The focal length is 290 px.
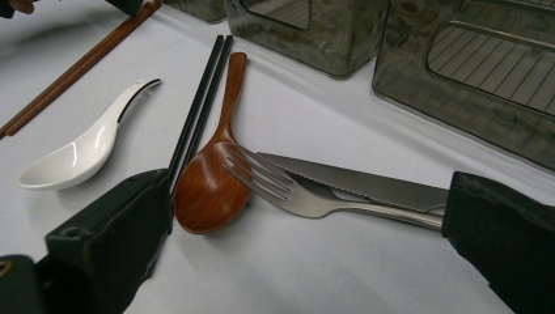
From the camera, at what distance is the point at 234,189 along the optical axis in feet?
0.496

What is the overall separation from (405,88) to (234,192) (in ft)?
0.433

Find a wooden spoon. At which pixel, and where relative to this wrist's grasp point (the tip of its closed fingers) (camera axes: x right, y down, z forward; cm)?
(208,190), offset (-4.5, 1.1, 3.9)

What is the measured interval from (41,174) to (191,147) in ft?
0.293

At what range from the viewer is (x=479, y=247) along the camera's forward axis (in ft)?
0.246

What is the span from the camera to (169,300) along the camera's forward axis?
13.0 cm

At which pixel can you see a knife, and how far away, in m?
(367, 182), 0.155 m

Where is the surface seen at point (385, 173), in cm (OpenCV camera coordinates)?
(6.3, 1.0, 16.6)

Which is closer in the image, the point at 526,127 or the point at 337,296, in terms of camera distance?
the point at 337,296

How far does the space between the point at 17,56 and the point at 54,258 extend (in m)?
0.389

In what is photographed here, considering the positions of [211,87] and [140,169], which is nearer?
[140,169]

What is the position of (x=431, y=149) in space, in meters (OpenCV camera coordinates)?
(0.094, -0.004, 0.174)

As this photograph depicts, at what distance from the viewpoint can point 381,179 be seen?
0.510 feet

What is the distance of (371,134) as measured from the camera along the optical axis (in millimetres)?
187

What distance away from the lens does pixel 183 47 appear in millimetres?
294

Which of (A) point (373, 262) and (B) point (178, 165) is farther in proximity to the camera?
(B) point (178, 165)

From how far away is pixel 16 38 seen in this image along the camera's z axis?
1.158ft

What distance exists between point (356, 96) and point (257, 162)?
0.319 feet

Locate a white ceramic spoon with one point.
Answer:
[79, 153]

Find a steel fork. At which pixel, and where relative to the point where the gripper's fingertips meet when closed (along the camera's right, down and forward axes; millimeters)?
(295, 196), offset (1, 15, 45)

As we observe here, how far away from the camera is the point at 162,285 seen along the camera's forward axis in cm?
13.5
